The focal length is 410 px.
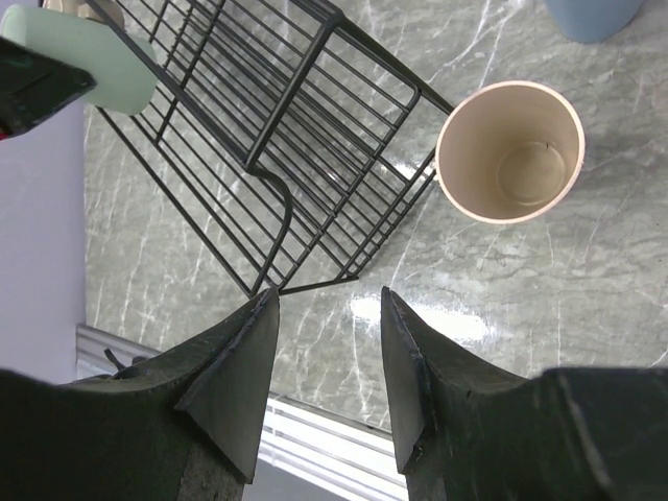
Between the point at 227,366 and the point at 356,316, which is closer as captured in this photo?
the point at 227,366

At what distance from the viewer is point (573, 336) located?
0.349m

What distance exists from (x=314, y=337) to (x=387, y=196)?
0.624 ft

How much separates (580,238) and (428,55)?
0.224m

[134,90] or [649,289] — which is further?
[134,90]

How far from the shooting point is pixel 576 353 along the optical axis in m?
0.348

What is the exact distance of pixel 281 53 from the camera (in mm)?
498

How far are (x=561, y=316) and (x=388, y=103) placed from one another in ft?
0.865

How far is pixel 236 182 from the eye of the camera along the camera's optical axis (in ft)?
1.797

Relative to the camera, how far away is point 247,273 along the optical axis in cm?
54.4

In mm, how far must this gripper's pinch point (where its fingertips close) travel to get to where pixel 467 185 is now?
197

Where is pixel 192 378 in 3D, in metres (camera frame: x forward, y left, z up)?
(0.073, 0.027, -0.023)

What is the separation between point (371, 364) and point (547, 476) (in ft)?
1.430

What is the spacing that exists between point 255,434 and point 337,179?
1.230 feet

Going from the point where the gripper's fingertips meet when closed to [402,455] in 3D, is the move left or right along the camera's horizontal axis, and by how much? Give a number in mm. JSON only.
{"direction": "right", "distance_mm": 20}

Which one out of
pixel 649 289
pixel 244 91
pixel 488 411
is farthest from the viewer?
pixel 244 91

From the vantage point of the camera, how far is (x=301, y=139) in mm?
485

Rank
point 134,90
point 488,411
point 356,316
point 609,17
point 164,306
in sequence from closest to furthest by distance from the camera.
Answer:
point 488,411
point 609,17
point 134,90
point 356,316
point 164,306

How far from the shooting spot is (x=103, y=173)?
71.5 cm

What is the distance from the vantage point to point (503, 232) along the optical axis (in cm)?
37.5

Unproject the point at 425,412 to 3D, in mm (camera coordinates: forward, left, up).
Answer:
(64, -13, -26)

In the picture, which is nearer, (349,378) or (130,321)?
(349,378)

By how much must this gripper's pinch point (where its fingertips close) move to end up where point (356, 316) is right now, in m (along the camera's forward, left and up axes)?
(0.311, -0.022, -0.058)

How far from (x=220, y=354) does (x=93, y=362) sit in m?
0.821

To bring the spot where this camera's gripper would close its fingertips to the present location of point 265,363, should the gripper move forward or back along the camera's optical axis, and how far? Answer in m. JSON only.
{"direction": "back", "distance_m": 0.024}

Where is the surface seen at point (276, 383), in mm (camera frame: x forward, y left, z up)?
(530, 85, -175)

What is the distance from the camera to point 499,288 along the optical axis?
37.9cm
